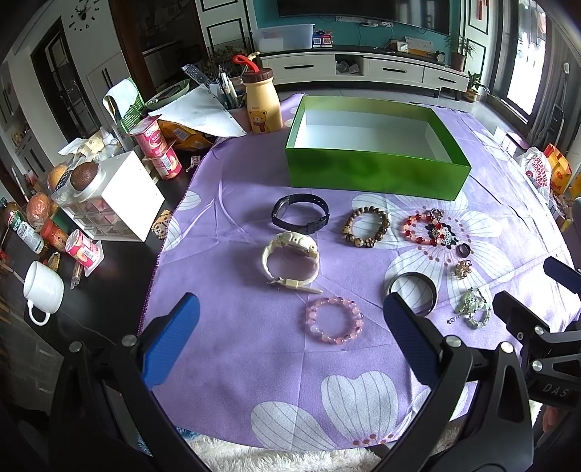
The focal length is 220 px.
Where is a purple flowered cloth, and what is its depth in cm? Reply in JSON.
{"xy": [249, 379], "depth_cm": 19.0}
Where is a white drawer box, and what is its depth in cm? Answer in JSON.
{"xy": [392, 71], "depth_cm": 142.5}
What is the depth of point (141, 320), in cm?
23.4
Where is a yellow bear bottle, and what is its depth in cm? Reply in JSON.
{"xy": [263, 104], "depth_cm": 39.4}
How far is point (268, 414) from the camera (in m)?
0.165
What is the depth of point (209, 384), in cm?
18.6
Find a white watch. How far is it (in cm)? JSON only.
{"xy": [299, 241], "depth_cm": 23.6}
